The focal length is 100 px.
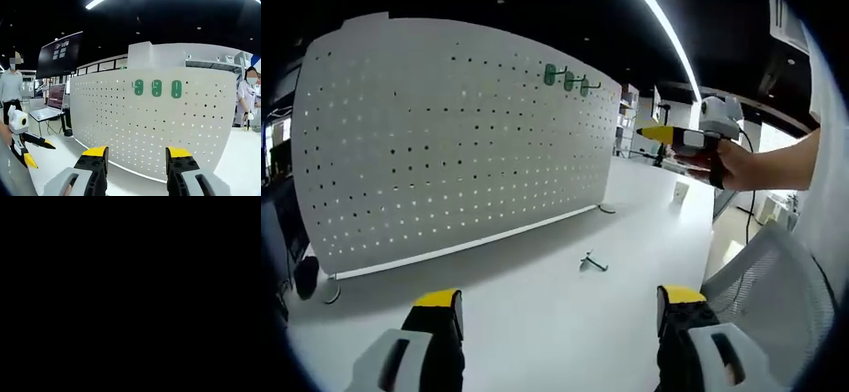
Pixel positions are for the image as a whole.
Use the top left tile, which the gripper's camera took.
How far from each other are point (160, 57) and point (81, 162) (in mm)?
2999

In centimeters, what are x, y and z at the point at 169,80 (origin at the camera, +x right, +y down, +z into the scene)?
(9.7, -4.5, 23.9)

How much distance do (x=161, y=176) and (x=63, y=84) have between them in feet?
2.99

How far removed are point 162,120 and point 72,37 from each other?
872 millimetres

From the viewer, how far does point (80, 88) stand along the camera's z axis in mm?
444

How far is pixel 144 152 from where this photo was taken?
281mm

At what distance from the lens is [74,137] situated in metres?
0.52

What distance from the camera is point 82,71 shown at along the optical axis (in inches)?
215.55

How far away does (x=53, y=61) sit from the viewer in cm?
64.5

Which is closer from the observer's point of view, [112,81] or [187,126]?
[187,126]

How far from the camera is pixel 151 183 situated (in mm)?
252

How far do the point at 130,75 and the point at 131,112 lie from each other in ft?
0.35

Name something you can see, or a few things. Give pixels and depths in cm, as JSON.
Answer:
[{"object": "green hooks", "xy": [156, 88], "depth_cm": 25.6}, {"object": "plate", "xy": [158, 126], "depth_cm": 25.8}, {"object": "laptop", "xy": [48, 112], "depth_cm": 66.7}]

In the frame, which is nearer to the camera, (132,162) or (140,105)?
(140,105)

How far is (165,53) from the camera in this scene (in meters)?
2.57

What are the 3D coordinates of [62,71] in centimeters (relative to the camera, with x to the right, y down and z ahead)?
(-52.9, -20.9, 63.5)

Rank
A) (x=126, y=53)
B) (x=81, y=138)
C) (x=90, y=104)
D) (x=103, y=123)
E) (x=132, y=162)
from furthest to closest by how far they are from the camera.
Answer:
1. (x=126, y=53)
2. (x=81, y=138)
3. (x=90, y=104)
4. (x=103, y=123)
5. (x=132, y=162)

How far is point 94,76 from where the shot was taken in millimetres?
385
